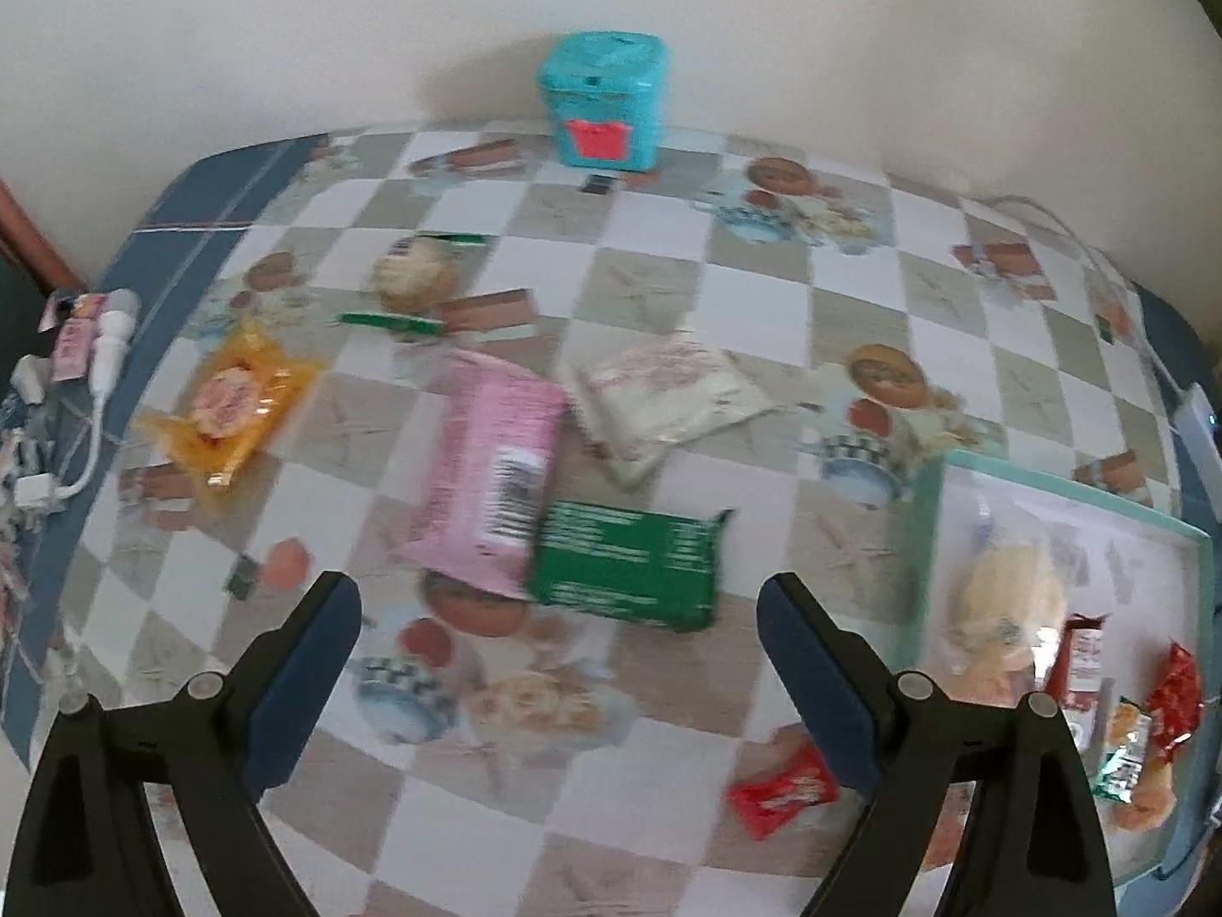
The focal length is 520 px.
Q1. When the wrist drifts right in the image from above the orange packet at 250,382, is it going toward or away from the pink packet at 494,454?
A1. Toward

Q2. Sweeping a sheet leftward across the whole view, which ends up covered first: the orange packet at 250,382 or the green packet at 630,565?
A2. The green packet

